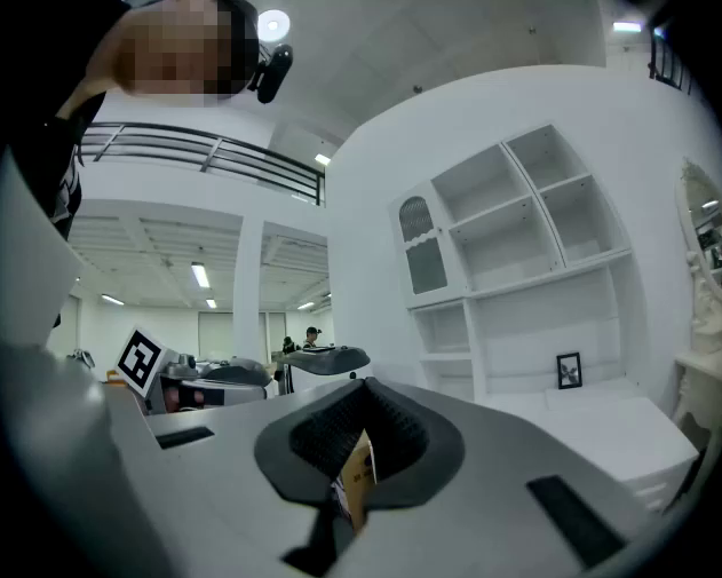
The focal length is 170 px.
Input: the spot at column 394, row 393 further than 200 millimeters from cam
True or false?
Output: false
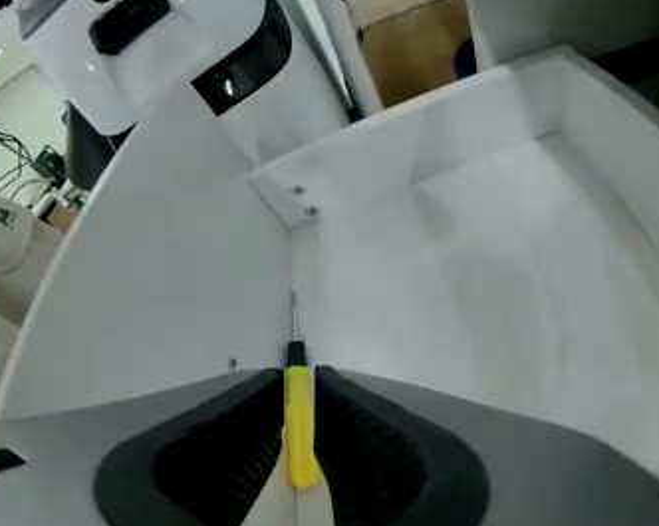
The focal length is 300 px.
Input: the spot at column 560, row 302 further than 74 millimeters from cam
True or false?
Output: true
